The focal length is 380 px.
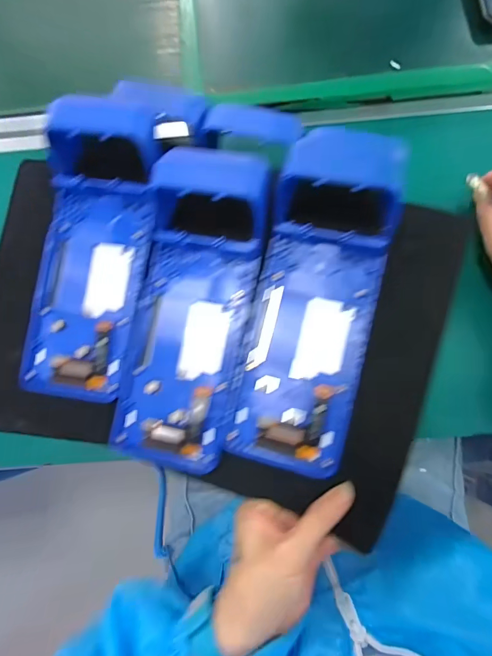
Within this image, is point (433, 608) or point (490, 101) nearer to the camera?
point (433, 608)

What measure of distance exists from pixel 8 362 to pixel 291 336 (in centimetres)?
23.5

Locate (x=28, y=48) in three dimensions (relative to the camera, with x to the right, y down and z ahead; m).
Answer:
(-0.467, -0.600, 0.806)

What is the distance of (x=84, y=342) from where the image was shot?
291mm

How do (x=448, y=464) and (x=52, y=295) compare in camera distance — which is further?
(x=448, y=464)

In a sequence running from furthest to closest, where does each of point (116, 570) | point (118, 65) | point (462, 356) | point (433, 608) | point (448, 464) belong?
point (116, 570) → point (118, 65) → point (448, 464) → point (462, 356) → point (433, 608)

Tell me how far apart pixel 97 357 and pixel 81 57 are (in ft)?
2.689

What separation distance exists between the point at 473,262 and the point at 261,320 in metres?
0.204

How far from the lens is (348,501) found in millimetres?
255

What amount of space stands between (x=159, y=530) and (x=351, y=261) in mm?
447

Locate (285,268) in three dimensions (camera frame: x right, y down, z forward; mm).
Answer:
(29, -45, 280)

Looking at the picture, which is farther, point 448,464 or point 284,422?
point 448,464

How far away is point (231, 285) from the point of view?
0.936 feet

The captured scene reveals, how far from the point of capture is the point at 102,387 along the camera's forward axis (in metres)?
0.286

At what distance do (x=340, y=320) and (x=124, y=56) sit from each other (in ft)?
2.755

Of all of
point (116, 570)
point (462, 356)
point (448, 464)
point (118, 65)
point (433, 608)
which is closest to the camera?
point (433, 608)

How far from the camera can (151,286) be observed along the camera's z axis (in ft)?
0.955

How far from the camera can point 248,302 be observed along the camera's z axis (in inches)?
11.00

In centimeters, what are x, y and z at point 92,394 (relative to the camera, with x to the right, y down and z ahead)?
(-11.8, 5.1, 28.8)

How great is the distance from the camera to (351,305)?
0.269 m

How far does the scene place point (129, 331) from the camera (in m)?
0.286

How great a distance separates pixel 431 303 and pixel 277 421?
140mm

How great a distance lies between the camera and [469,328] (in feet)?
1.115
